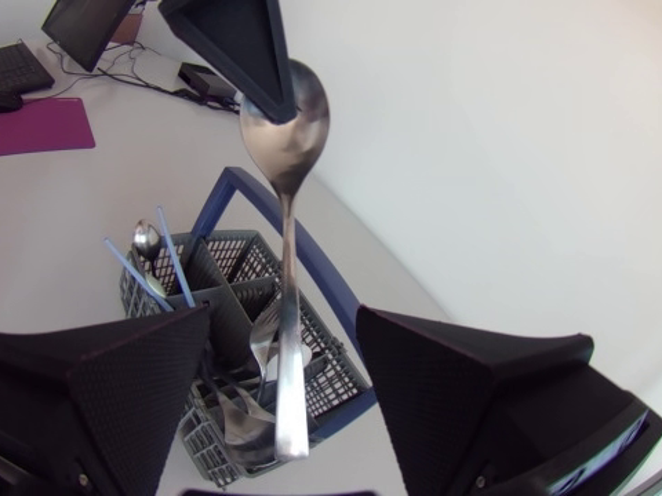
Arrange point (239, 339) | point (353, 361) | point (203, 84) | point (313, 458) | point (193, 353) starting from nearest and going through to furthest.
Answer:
point (193, 353) → point (239, 339) → point (313, 458) → point (353, 361) → point (203, 84)

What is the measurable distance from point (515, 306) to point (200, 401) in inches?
27.02

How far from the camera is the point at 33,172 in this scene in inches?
12.49

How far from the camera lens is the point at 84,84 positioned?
1.840ft

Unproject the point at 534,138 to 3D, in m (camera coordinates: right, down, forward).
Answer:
(0.452, -0.225, 0.548)

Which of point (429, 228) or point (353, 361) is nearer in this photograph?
point (353, 361)

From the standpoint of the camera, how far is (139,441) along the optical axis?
0.057 meters

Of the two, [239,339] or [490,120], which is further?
[490,120]

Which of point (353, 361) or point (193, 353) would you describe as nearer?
point (193, 353)

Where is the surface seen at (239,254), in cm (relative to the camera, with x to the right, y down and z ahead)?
(-10.6, 0.8, 35.3)

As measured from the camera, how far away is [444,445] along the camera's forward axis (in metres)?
0.057

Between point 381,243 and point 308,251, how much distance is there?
604mm

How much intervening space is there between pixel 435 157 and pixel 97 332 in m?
0.733

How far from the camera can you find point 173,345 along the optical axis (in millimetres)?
79

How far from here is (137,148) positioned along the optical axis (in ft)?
1.686

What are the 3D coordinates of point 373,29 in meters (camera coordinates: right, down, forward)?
(0.133, -0.574, 0.683)

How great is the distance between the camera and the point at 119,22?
480 mm

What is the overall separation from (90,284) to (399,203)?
66.7cm

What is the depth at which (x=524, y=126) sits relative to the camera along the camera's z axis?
1.814 feet

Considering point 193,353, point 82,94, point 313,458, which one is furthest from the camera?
point 82,94

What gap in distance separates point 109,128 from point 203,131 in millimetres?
254

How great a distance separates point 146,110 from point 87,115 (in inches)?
6.69

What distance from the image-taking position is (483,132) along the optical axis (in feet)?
2.005
